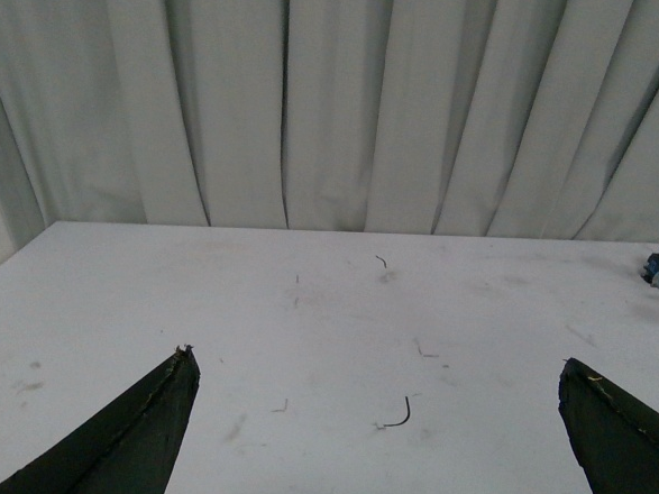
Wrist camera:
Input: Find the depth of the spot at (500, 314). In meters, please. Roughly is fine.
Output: The camera is 0.53 m from the spot at (500, 314).
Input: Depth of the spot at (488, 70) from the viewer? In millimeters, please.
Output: Looks like 541 mm.
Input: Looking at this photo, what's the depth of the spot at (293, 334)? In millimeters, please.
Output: Somewhere near 489 mm.
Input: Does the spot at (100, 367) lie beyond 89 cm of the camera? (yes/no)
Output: no
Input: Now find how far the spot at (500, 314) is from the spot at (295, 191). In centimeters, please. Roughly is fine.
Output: 32 cm or so.
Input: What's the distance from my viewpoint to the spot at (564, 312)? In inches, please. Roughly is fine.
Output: About 21 in.
